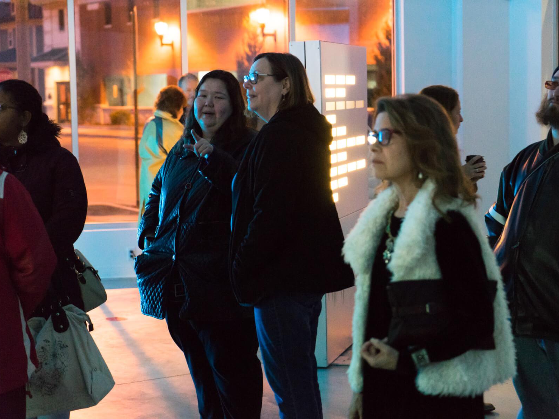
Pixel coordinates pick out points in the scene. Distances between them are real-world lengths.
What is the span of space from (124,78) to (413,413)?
27.5 feet

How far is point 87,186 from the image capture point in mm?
9866

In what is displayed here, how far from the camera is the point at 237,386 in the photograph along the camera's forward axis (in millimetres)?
3258

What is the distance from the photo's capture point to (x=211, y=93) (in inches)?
130

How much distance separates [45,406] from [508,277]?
2.10m

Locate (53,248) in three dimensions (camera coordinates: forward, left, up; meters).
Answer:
(3.05, 0.97, -0.16)

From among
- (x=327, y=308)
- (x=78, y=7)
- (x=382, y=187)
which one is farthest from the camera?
(x=78, y=7)

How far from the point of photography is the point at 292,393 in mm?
2869

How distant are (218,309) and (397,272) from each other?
1.44 meters

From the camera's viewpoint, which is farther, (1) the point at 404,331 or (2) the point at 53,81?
(2) the point at 53,81

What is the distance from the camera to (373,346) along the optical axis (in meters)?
1.93

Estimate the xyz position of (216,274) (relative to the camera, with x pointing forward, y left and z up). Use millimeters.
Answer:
(3165, 281, -288)

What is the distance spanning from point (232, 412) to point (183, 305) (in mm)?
549

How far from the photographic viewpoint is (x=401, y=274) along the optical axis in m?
1.87

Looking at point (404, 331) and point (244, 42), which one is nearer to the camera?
point (404, 331)

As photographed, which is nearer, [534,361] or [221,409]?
[534,361]

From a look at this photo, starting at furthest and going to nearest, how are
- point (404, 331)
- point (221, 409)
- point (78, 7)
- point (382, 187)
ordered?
point (78, 7) > point (221, 409) > point (382, 187) > point (404, 331)

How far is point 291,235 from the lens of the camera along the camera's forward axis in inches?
113

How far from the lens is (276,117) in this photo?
9.58 feet

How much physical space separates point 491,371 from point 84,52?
338 inches

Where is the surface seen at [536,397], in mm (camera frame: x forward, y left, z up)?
(2840, -1027, -752)

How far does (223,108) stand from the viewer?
11.0ft

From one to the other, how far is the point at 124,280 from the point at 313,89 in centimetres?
487
